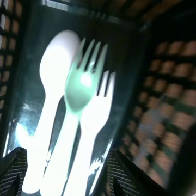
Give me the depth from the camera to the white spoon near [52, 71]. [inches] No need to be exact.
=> 5
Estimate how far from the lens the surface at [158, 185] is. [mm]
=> 64
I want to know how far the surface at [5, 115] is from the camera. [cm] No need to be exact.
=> 14
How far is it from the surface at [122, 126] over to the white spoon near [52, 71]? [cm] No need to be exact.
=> 8
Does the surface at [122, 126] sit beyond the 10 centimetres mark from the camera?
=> yes
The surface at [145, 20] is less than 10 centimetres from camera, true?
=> no
